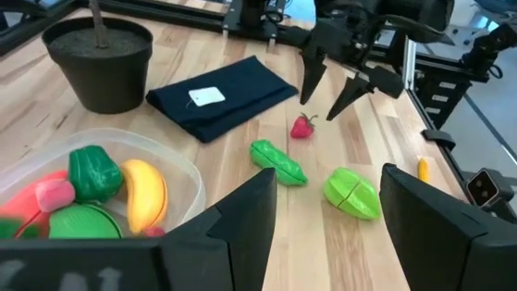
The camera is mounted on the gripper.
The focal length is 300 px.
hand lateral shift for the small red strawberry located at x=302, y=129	0.5 centimeters left
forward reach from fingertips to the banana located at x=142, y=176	17.6 centimeters
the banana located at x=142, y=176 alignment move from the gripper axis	17.3 centimeters left, 9.8 centimeters down
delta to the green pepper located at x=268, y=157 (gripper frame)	5.0 centimeters left, 11.4 centimeters down, 25.7 centimeters forward
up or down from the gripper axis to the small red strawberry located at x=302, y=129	down
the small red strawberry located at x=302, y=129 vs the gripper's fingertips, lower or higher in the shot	higher
